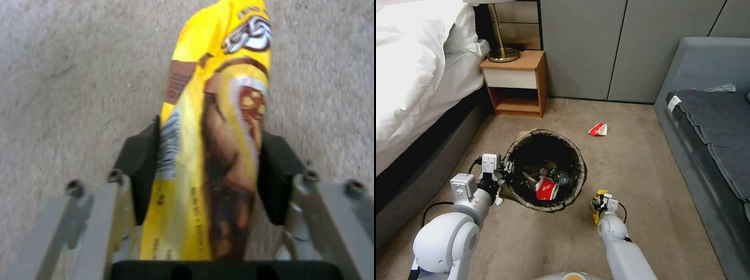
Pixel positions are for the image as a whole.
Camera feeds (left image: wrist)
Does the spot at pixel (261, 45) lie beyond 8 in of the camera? no
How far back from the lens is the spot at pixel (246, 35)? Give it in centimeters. The camera is 11.2 cm from the spot at pixel (246, 35).
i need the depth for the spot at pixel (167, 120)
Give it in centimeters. Maybe 11.8 cm.
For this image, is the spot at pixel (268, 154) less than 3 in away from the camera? no
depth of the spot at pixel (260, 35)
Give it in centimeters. The camera is 11.0 cm from the spot at pixel (260, 35).
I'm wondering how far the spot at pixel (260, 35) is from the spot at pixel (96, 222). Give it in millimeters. Around 109 mm, point to point.
